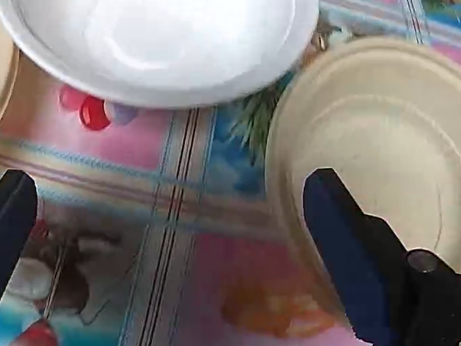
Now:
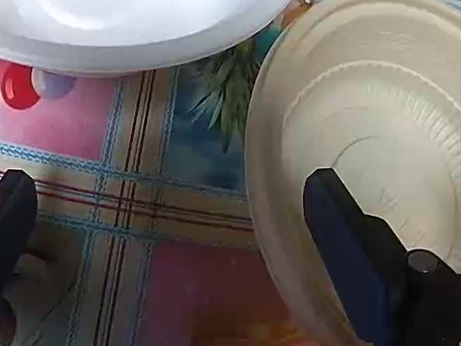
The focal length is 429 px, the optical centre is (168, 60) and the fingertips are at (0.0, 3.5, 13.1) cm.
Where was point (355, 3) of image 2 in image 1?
[355, 52]
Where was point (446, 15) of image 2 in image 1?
[437, 61]
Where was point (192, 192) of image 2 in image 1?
[226, 196]
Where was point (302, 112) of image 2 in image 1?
[314, 135]
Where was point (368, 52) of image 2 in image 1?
[370, 89]
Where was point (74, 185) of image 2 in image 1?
[136, 188]
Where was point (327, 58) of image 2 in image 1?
[334, 94]
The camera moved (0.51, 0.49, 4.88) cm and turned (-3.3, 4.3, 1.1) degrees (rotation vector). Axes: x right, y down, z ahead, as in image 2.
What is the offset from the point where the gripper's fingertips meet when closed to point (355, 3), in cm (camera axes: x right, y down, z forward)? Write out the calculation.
Match in image 1: (355, 52)
Lens distortion: significant, but it mostly cancels in the depth
Corrected for the turn = (355, 52) rotated by (3.3, -4.3, -1.1) degrees = (318, 25)
Shift in x = 318 - 355 = -37 px
Pixels from centre = 318 - 168 = 150 px
Depth = (focal length · move right - pixels from centre · move ahead) / shift = (429 · 0.51 - 150 · 4.88) / (-37) = (218.79 - 732) / (-37) = -513.21 / (-37) = 13.9 cm
Right of the camera ≈ 6.5 cm
Down from the camera ≈ -2.0 cm
Offset = (right, down, depth) - fingertips = (6.5, -2.0, 13.9) - (0.0, 3.5, 13.1) = (6.5, -5.5, 0.8) cm
Between the fingers? no
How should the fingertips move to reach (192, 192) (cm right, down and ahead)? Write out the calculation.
Match in image 1: (226, 196)
Lens distortion: too large to triangulate
Depth ≈ 14.4 cm
Right of the camera ≈ 0.8 cm
Down from the camera ≈ 4.6 cm
Offset = (right, down, depth) - fingertips = (0.8, 4.6, 14.4) - (0.0, 3.5, 13.1) = (0.8, 1.1, 1.3) cm
Between the fingers? maybe
